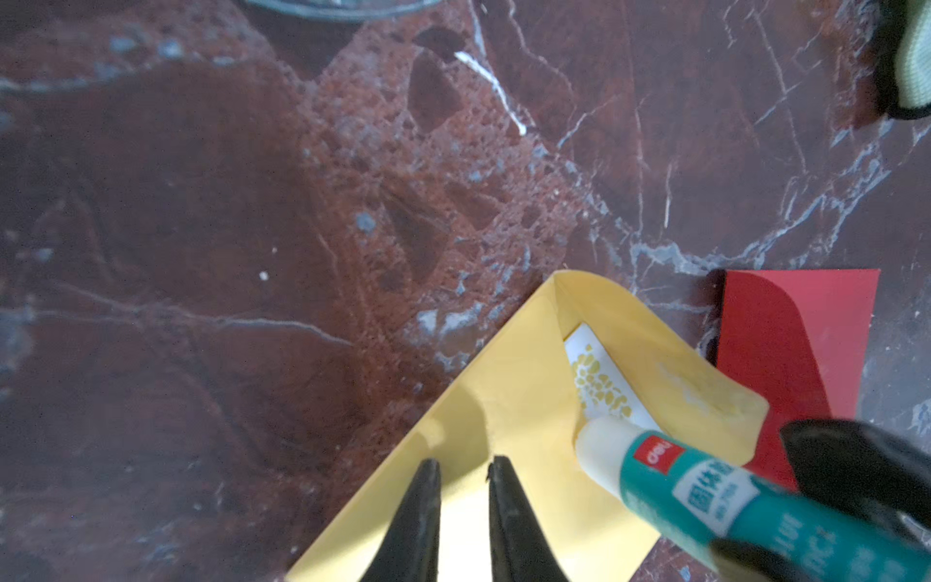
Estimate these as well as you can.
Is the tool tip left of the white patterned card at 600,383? yep
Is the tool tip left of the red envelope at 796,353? yep
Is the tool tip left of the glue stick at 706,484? yep
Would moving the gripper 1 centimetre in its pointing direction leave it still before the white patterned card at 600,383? yep
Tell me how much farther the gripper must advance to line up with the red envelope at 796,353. Approx. 3.2 centimetres.
